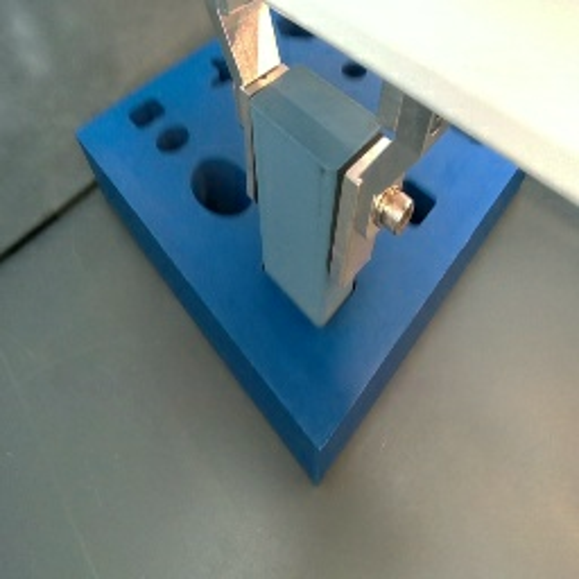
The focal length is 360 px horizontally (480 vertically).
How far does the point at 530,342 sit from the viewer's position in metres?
0.209

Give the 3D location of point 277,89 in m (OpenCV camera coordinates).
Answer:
(-0.002, -0.055, 0.128)

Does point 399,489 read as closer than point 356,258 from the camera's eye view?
No

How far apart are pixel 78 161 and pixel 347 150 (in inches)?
9.91

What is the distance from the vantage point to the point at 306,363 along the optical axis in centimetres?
15.9

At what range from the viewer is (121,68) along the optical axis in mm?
291

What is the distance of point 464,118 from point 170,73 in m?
0.252

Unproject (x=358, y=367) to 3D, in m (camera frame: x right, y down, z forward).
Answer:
(0.033, 0.025, 0.156)

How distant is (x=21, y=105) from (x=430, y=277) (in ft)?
0.963

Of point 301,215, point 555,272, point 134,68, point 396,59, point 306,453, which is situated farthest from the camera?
point 134,68

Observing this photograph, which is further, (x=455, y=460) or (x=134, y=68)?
(x=134, y=68)

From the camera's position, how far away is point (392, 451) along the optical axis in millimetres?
186

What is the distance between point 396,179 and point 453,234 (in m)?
0.092

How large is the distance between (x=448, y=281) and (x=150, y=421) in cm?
17.9

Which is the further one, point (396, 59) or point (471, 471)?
point (471, 471)

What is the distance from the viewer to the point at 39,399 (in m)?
0.210

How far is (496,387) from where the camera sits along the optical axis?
0.198m

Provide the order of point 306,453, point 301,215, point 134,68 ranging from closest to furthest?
point 301,215
point 306,453
point 134,68

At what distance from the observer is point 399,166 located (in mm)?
109

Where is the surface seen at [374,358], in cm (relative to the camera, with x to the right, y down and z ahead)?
(4.1, 2.2, 15.8)

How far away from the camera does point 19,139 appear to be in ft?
0.843

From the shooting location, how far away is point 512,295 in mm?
224

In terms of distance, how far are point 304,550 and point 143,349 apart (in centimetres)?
12.9
